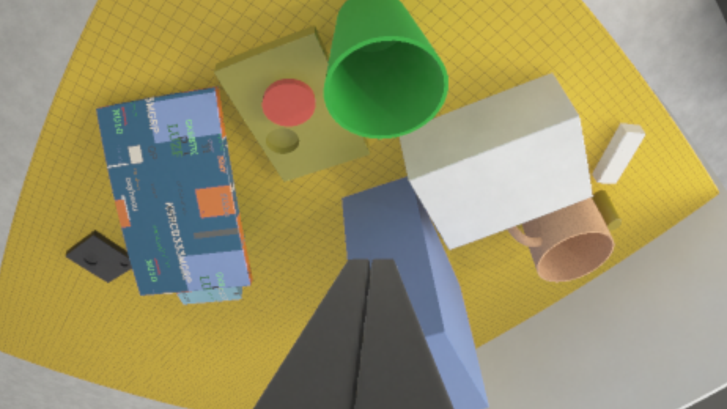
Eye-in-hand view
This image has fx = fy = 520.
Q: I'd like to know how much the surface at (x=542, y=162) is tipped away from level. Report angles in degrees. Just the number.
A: 0
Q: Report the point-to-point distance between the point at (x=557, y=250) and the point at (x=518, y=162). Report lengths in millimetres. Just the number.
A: 200
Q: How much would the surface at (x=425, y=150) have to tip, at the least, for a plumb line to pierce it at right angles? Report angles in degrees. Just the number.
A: 90
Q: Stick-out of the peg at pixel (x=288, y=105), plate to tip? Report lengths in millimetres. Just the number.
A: 8
